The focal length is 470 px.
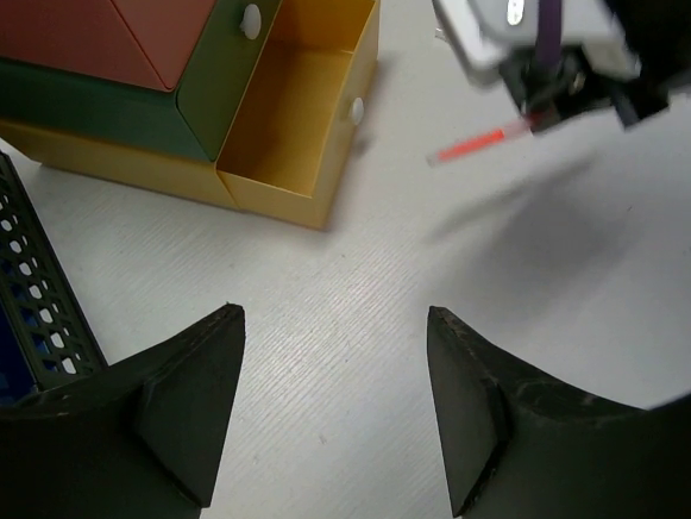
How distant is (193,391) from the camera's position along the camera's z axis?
10.3 centimetres

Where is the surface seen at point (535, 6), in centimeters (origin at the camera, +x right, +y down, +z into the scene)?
(6.3, -8.3, 15.3)

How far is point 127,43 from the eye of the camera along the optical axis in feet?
0.718

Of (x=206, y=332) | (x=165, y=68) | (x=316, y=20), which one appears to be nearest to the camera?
(x=206, y=332)

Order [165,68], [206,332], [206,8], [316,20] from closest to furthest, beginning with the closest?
[206,332], [165,68], [206,8], [316,20]

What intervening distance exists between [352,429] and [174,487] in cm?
25.2

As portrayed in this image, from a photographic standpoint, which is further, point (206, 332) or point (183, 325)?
point (183, 325)

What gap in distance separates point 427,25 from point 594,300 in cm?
29.3

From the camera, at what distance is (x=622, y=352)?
1.102 feet

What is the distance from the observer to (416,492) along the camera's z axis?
314 mm

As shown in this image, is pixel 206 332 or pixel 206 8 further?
pixel 206 8

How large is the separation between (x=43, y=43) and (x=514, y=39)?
23.3cm

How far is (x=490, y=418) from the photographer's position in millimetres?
78

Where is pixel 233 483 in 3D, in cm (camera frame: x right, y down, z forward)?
(-7.8, 15.6, 32.3)

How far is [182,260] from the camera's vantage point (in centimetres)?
38.0

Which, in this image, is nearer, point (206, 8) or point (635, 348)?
point (206, 8)

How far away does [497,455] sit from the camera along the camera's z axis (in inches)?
2.98

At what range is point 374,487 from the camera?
0.317 metres

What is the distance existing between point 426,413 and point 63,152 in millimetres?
348

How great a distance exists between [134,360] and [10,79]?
0.280m

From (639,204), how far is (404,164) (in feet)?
0.631

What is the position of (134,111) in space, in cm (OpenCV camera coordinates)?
(-12.5, -8.8, 27.7)

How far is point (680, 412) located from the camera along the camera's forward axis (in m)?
0.038
